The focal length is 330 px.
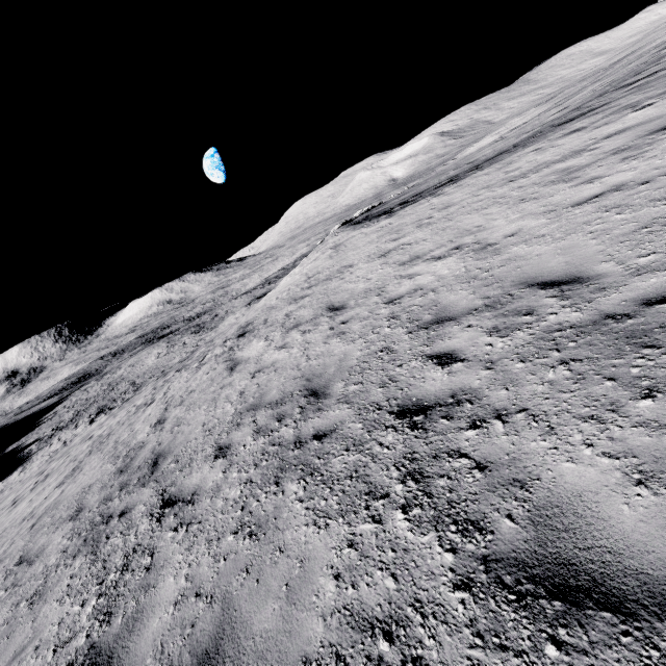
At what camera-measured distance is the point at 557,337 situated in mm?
3770

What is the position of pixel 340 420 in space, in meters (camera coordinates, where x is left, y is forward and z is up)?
(-0.11, 4.70, -1.24)

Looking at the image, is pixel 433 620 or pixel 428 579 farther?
pixel 428 579

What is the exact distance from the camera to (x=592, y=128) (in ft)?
31.7

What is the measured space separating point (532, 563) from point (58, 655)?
4.95 m

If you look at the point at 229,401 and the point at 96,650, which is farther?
the point at 229,401

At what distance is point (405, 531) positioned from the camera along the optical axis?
272 centimetres

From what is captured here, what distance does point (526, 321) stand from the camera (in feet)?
14.3

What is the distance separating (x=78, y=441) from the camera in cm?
2509

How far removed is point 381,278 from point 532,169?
18.2ft

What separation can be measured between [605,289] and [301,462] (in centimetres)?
432

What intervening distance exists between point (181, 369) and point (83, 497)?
1364cm

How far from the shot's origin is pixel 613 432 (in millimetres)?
2459

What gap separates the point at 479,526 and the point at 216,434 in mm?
5494

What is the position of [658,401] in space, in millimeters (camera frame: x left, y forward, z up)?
(-2407, 2465, -505)

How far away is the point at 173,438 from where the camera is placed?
809 centimetres

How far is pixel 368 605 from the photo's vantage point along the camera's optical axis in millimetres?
2369

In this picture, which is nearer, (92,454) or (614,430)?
(614,430)

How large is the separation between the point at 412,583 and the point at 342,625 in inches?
22.6

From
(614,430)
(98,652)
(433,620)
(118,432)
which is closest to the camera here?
(433,620)

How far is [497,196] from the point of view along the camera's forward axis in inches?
380

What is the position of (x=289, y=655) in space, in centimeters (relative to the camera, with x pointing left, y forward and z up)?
(31, 236, -228)

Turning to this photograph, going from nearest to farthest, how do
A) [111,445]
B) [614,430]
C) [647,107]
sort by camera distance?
1. [614,430]
2. [647,107]
3. [111,445]
